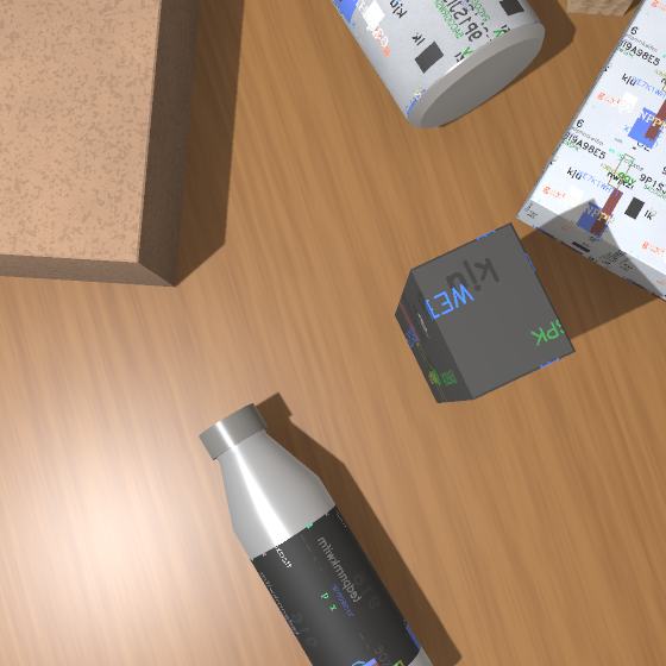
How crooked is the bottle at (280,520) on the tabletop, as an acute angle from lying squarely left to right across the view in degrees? 58
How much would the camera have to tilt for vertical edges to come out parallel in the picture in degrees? 85
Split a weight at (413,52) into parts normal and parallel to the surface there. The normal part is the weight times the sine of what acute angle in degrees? 46
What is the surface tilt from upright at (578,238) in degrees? 0
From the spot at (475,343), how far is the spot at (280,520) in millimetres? 140
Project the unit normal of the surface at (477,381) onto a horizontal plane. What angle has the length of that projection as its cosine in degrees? 90
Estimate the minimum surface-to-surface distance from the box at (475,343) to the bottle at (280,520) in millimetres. 67
